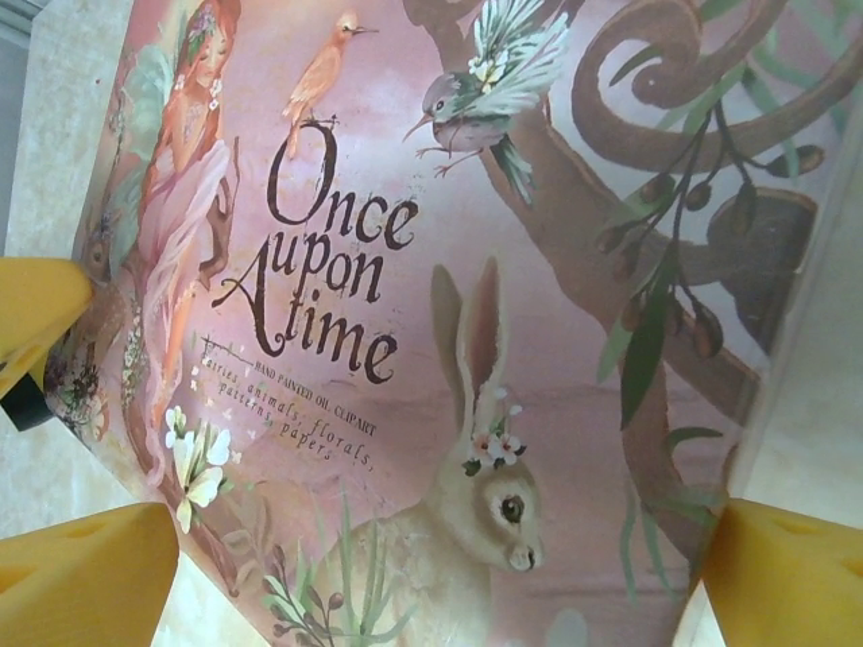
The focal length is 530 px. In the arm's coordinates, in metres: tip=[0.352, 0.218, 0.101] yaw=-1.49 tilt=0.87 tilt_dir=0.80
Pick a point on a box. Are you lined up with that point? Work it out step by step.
Box: at (445, 339)
Where the gripper would land if it went straight down: (447, 526)
Gap right in the image ≈ 0.001 m
Gap up in the image ≈ 0.034 m
Image right, in the arm's axes = (cos(yaw), sin(yaw)) = (cos(-1.49), sin(-1.49)) = (0.081, -0.997)
Image up, in the arm's axes = (-sin(yaw), cos(yaw)) = (0.997, 0.081)
Move = gap right * image right + gap up * image up = 0.001 * (0.081, -0.997) + 0.034 * (0.997, 0.081) = (0.034, 0.002) m
New position = tip + move = (0.352, 0.218) + (0.034, 0.002) = (0.386, 0.220) m
Length of the move = sqrt(0.034^2 + 0.002^2) = 0.034 m
Lined up (within 0.02 m)? 0.034 >= 0.02, so no
